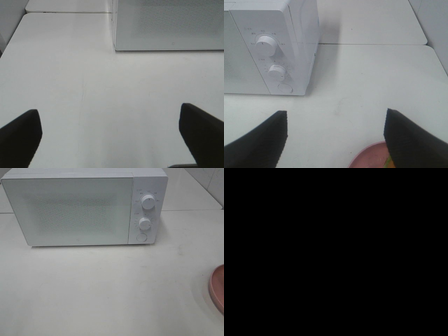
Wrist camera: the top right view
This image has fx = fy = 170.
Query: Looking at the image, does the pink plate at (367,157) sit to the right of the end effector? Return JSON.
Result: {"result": true}
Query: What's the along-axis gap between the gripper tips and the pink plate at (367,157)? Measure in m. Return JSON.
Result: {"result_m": 0.172}
